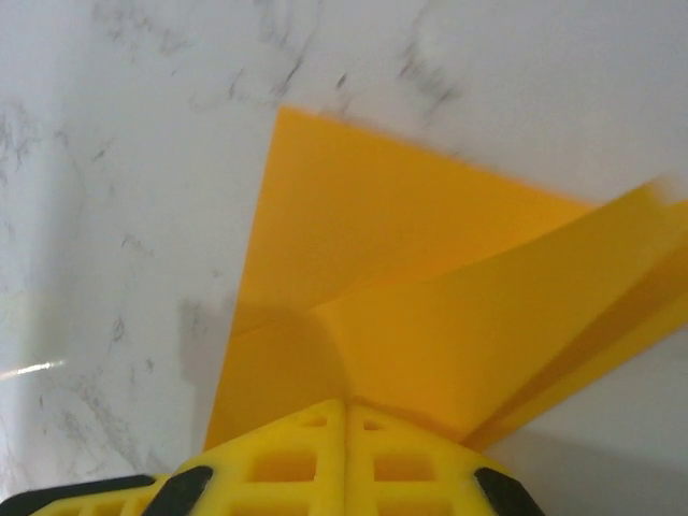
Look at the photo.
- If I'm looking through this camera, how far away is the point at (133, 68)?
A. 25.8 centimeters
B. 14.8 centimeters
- B. 14.8 centimeters
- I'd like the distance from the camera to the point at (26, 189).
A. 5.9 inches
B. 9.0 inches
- B. 9.0 inches
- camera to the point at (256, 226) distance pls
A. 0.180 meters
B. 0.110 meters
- B. 0.110 meters
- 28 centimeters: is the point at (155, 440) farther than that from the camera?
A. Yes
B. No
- B. No
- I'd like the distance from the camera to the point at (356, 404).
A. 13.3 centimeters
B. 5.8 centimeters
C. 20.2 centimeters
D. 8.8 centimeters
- D. 8.8 centimeters
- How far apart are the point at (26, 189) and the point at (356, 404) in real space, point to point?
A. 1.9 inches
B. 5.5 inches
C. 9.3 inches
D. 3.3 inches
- C. 9.3 inches
